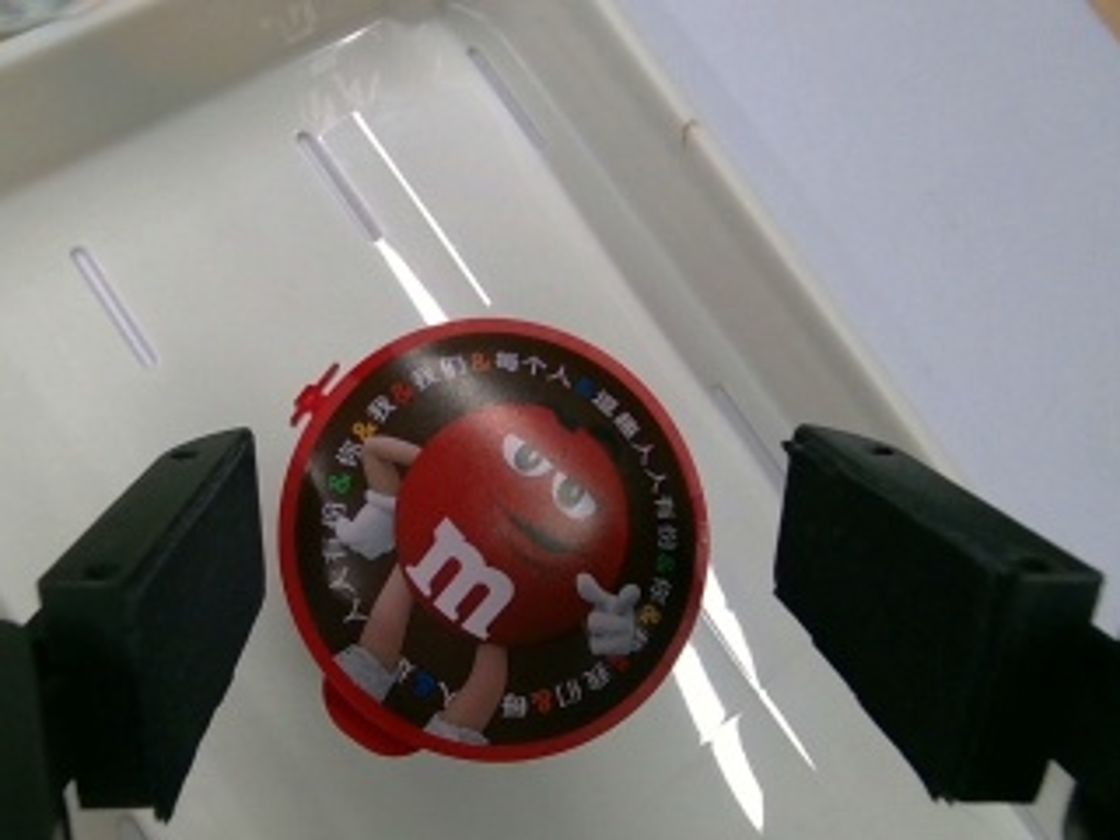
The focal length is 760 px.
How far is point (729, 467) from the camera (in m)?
0.205
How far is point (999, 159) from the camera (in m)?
0.248
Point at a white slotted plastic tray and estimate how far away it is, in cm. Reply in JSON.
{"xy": [68, 106], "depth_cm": 17.1}
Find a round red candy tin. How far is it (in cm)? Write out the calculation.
Pixel: (495, 533)
Edge pixels: (493, 320), (493, 757)
Size in pixels = 757 − 320 = 437 px
Real size ≈ 6.3 cm
Depth = focal length × real size ÷ size in pixels = 760 × 6.3 ÷ 437 = 11.0 cm
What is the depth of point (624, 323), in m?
0.207
